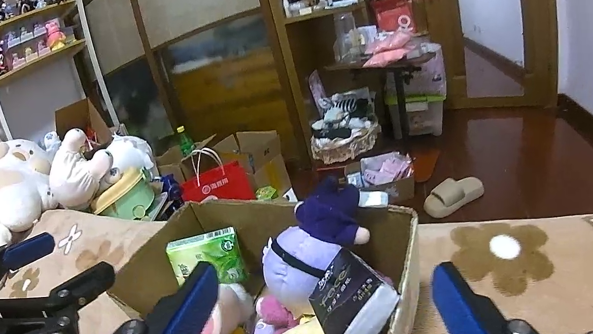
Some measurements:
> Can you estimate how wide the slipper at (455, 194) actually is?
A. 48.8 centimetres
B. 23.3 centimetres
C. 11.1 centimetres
C
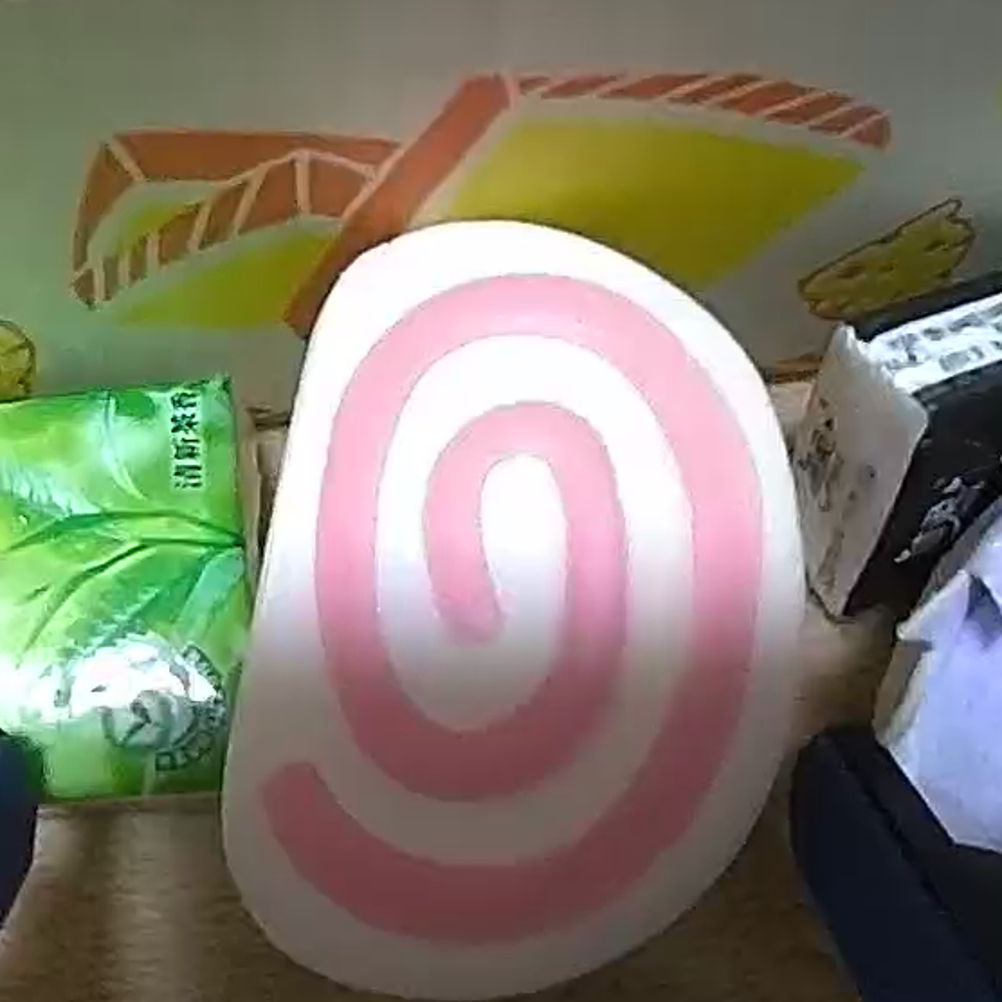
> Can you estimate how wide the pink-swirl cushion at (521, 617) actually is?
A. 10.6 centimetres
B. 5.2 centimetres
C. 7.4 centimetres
B
